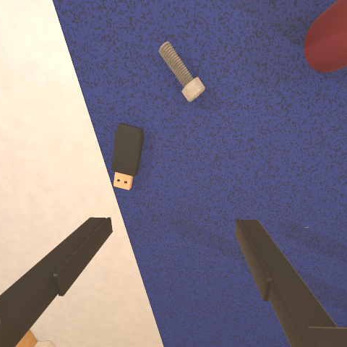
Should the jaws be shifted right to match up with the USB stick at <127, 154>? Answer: no
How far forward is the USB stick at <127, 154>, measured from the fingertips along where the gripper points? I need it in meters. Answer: Approximately 0.024 meters.
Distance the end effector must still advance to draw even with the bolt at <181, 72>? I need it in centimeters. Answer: Still 1.8 centimeters.
